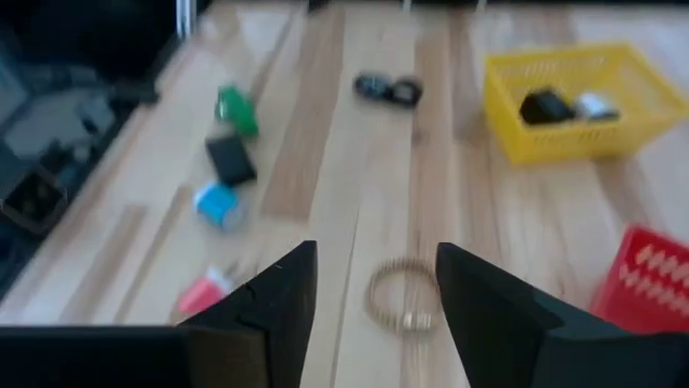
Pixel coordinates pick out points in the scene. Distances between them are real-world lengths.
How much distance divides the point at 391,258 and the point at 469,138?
0.531 feet

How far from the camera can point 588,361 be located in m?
0.049

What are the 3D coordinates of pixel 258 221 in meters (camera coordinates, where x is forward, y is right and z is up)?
(0.318, -0.077, -0.024)

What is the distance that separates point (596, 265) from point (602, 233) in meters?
0.034

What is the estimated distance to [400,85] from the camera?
0.385 m

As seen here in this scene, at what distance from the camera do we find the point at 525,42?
46.4 centimetres

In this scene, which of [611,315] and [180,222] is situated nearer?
[611,315]

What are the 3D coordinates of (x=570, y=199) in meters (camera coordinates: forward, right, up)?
(0.319, 0.204, -0.005)

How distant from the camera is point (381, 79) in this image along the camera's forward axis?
0.402 metres

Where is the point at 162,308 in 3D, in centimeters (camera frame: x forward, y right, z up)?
(27.5, -14.3, -8.9)

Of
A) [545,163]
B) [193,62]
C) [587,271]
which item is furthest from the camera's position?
[193,62]

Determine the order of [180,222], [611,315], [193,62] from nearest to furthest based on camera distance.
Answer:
[611,315] < [180,222] < [193,62]

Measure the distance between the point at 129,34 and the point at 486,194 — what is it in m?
0.671

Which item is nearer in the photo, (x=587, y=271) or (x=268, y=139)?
(x=587, y=271)

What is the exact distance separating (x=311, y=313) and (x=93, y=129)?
42.0 cm

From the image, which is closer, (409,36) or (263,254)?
(263,254)

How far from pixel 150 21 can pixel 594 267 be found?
73.8cm

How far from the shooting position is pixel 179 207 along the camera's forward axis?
0.330 m

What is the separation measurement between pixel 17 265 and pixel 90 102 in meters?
0.219

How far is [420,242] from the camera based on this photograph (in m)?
0.300

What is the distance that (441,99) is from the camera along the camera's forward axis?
0.405m

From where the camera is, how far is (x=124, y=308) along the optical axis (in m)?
0.275

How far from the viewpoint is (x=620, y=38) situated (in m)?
0.460
